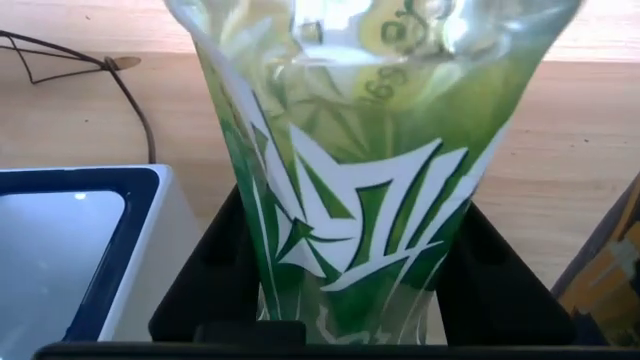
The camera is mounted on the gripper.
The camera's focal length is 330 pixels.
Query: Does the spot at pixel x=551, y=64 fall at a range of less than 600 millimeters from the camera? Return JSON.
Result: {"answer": true}
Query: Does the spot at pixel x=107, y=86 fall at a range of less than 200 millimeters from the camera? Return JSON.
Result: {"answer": false}
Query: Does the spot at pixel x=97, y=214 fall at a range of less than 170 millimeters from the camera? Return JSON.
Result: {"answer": true}
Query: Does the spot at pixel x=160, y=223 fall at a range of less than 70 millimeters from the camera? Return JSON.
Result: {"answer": false}
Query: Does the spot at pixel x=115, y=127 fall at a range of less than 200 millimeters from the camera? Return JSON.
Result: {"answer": false}
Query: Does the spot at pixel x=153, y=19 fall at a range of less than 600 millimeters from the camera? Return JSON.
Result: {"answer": true}
